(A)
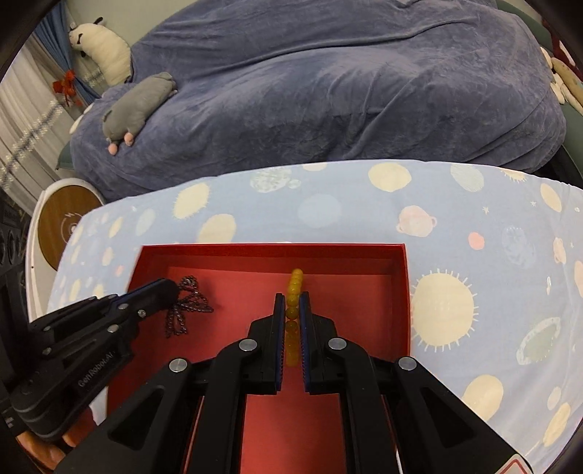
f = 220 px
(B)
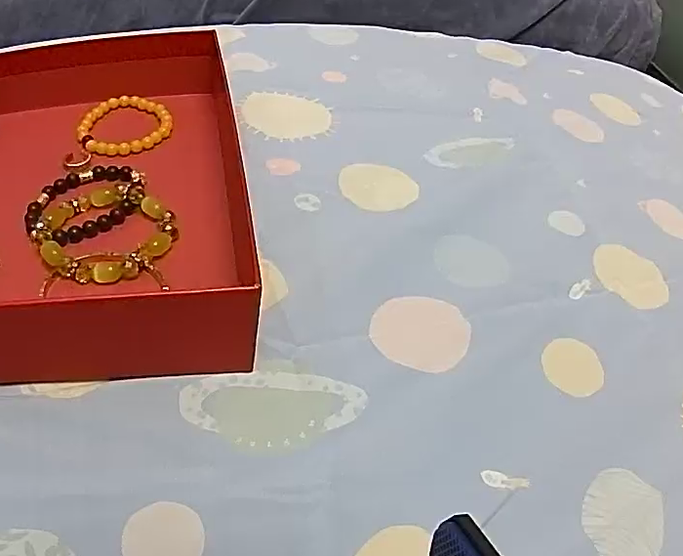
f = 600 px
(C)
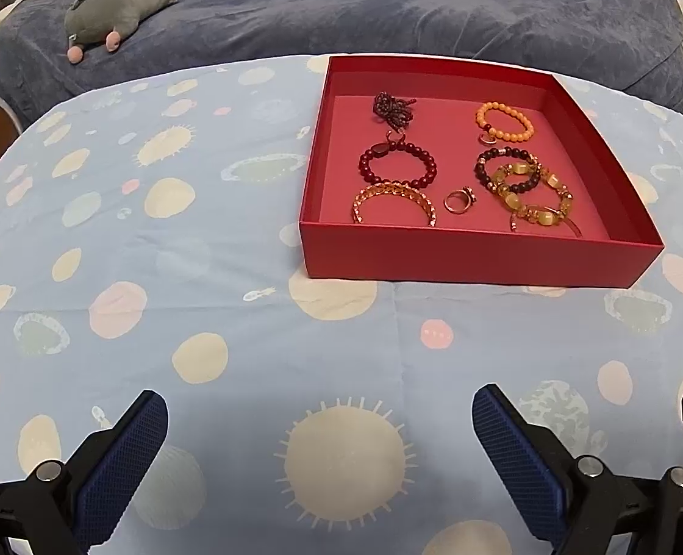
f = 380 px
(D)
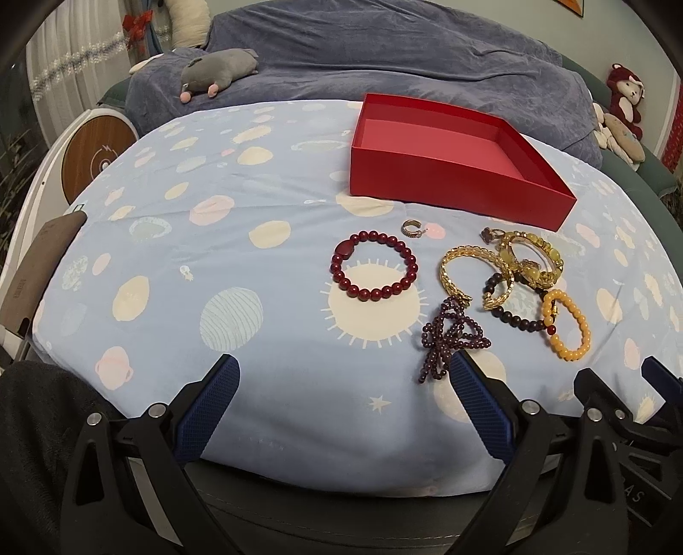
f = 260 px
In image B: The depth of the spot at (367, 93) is 0.435 m.
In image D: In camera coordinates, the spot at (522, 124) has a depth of 0.727 m.
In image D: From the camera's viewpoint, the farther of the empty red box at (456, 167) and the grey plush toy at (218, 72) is the grey plush toy.
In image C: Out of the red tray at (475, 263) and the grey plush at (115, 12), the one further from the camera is the grey plush.
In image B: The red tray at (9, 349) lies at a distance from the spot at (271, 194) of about 0.170 m.
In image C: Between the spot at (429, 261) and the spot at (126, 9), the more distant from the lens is the spot at (126, 9).
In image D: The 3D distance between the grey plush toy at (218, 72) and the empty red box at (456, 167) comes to 1.101 m.
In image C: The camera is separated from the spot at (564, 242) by 0.189 m.
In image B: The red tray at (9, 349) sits 0.206 m from the camera.
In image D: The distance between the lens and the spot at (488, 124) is 0.342 m.
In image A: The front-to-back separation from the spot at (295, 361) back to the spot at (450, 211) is 0.043 m.
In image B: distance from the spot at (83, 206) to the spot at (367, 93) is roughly 0.228 m
